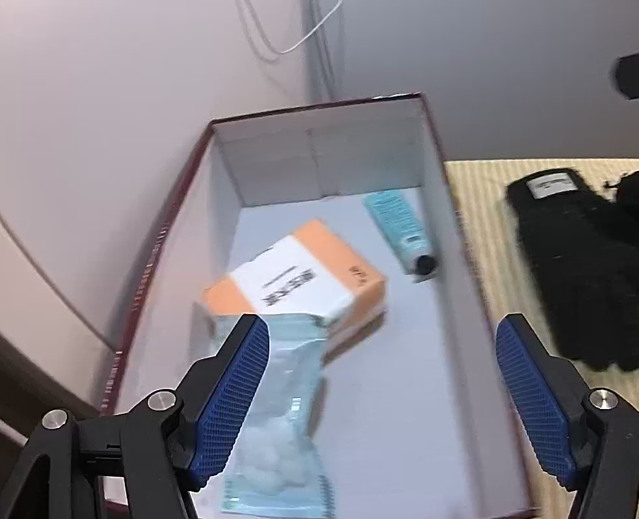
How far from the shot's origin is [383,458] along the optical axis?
219mm

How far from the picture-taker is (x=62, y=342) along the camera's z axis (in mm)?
167

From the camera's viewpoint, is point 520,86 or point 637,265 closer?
point 637,265

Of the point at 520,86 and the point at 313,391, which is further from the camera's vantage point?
the point at 520,86

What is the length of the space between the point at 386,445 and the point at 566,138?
73.2 cm

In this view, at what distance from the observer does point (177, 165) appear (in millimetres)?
282

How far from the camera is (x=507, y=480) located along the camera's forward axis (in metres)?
0.13

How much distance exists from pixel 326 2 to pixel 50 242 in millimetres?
599

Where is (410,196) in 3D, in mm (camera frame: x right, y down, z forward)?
(83, -58, 356)

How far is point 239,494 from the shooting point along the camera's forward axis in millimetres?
213

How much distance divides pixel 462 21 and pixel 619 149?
45.4 centimetres

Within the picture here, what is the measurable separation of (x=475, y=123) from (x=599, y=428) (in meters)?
0.74

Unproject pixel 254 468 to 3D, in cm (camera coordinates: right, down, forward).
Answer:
(-4.2, 12.4, 21.3)

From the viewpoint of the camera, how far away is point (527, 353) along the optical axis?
0.09 meters

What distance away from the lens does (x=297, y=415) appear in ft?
0.71

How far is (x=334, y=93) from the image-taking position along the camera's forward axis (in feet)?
2.31

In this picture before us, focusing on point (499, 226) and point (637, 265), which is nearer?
point (637, 265)
